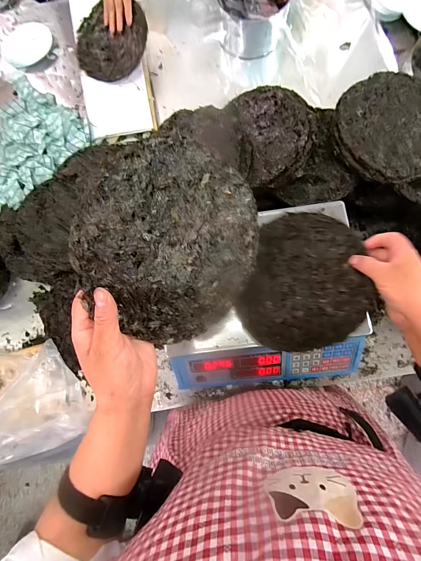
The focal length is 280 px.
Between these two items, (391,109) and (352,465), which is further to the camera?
(391,109)

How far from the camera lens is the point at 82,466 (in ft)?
0.820

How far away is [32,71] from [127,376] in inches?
38.12

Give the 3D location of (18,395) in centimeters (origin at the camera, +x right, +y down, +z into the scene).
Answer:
(-33.3, 19.9, 48.0)

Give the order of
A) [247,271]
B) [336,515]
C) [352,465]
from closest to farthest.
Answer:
1. [336,515]
2. [352,465]
3. [247,271]

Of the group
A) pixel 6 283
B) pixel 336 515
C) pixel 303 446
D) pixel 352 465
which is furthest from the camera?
pixel 6 283

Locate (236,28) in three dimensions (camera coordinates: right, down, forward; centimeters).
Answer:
(6.2, -61.0, 67.7)

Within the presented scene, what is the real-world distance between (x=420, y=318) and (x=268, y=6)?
0.734m

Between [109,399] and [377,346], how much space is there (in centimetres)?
59.8

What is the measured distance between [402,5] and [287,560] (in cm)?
112.3

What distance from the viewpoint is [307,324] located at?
1.254ft

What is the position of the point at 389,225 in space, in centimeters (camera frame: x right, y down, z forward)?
(42.4, -13.0, 65.5)

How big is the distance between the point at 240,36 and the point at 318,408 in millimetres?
852

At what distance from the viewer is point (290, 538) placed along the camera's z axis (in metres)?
0.165

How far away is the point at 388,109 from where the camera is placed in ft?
1.624

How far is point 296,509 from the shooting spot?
184mm

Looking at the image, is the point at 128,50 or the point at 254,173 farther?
the point at 128,50

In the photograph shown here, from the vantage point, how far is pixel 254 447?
0.853 ft

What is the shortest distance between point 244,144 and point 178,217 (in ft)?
1.118

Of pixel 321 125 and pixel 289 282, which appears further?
pixel 321 125

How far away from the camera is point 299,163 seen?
0.514 metres

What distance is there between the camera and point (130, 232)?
246 millimetres

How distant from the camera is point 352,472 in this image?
0.224 m
